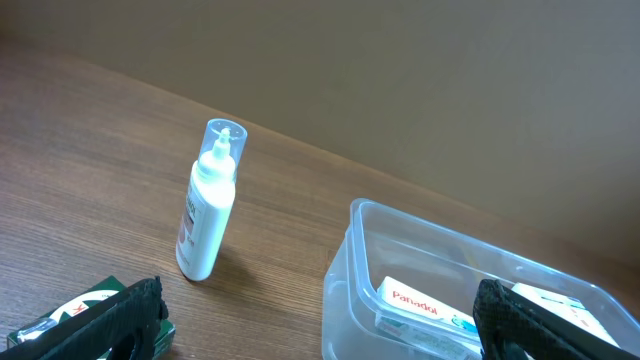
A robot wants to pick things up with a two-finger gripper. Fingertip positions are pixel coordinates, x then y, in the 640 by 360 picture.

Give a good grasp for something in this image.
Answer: [[176, 156], [260, 169]]

